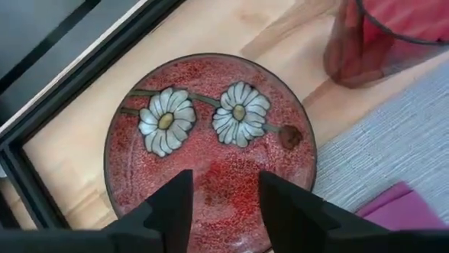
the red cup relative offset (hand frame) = 10.2 cm to the right; 6.5 cm up; 6.6 cm forward
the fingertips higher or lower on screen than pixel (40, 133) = lower
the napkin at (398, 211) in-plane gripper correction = 17.3 cm to the right; 8.8 cm down
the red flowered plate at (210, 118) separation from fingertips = 16.2 cm
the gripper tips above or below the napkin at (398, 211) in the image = above
